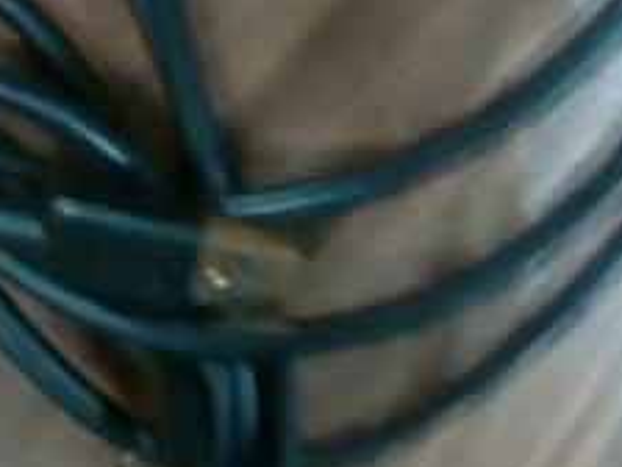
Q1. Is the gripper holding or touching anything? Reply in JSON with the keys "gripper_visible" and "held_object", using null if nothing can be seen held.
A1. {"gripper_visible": false, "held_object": null}

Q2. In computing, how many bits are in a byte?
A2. Eight bits

Q3. Does the thing at pixel 251,273 measure less than 3 centimetres from side to side? (Y/N)
A3. Y

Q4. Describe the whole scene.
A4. This is a blurry close-up of several dark teal cables or tubes curving across a brownish, streaked surface. Some of them meet or cross near a dark teal piece on the left, next to a small tan or yellowish patch with a bright spot and bluish marks.

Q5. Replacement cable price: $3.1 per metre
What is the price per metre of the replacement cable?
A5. $3.1 per metre

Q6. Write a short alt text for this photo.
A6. Blurry close-up of dark teal cables

